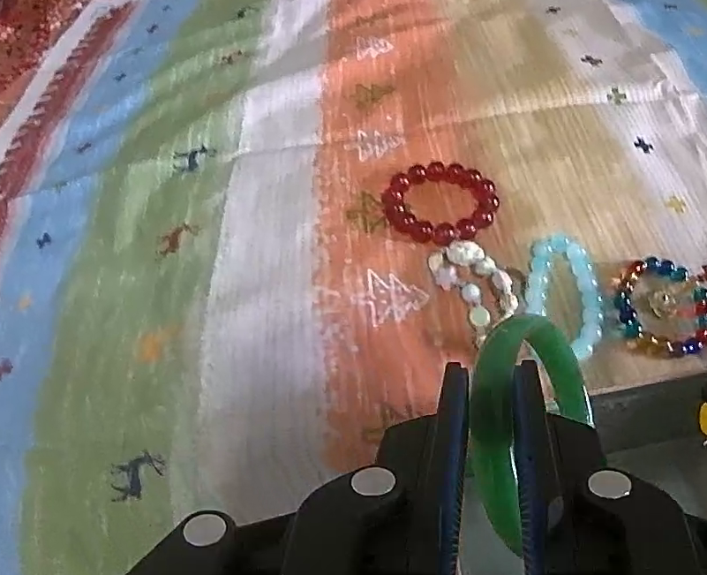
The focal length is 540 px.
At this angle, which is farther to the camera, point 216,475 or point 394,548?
point 216,475

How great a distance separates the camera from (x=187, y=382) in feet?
0.929

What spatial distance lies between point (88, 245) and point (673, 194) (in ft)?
1.351

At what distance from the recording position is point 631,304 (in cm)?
26.7

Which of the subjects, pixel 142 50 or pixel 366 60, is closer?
pixel 366 60

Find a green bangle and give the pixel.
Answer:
(539, 374)

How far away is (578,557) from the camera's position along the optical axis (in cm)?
6.4

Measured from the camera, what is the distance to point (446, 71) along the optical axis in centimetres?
42.5

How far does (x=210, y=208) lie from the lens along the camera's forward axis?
36.7 cm

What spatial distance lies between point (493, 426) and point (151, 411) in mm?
218

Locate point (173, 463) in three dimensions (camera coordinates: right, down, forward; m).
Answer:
(-0.094, 0.087, 0.255)

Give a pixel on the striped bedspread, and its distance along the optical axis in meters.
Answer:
(127, 241), 0.364 meters

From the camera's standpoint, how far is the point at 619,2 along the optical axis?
1.520 feet

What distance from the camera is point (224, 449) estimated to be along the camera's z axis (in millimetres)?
256

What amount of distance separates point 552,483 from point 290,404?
201 millimetres

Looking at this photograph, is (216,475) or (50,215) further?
(50,215)

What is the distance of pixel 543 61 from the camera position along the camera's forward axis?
1.352 feet

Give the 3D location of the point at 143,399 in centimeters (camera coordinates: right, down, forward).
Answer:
(-11.9, 6.2, 28.1)

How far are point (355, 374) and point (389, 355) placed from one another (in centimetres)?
2.1
